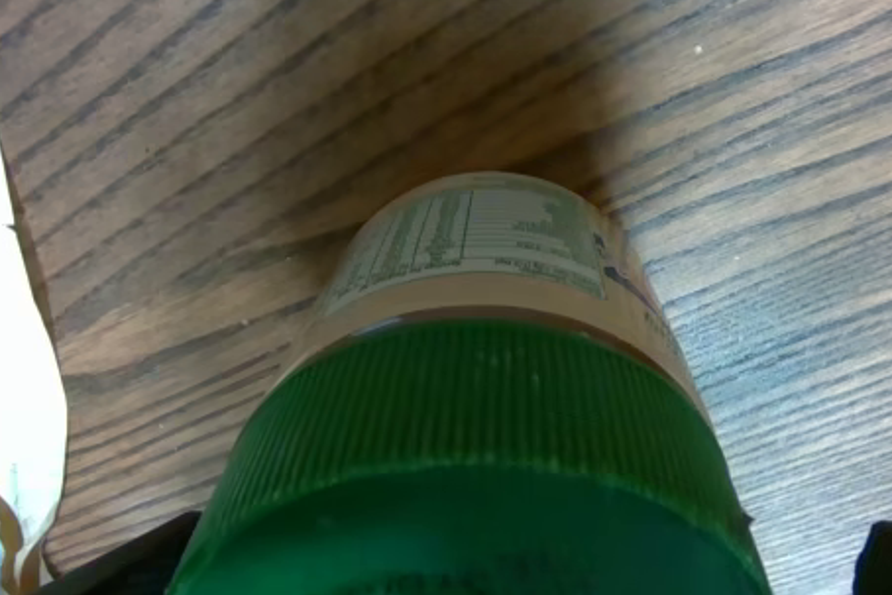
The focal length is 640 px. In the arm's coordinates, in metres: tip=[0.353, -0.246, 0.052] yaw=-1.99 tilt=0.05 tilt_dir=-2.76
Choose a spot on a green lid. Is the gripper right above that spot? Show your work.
Green lid: pixel (472, 521)
Where the gripper would land: (525, 353)
Error right in the image ~ -0.006 m
Error up in the image ~ 0.027 m (measured in the arm's xy plane; from this camera angle, the point appears below the landing spot)
Image right, in the arm's axes = (cos(yaw), sin(yaw)) = (cos(-1.99), sin(-1.99)) = (-0.407, -0.913)
Image up, in the arm's axes = (-sin(yaw), cos(yaw)) = (0.913, -0.407)
Move = error right * image right + error up * image up = -0.006 * (-0.407, -0.913) + 0.027 * (0.913, -0.407) = (0.027, -0.006) m
Target = tip + move = (0.353, -0.246) + (0.027, -0.006) = (0.380, -0.252) m
Distance to move = sqrt(0.027**2 + (-0.006)**2) = 0.028 m
Lined up (within 0.02 m)? 0.028 >= 0.02, so no
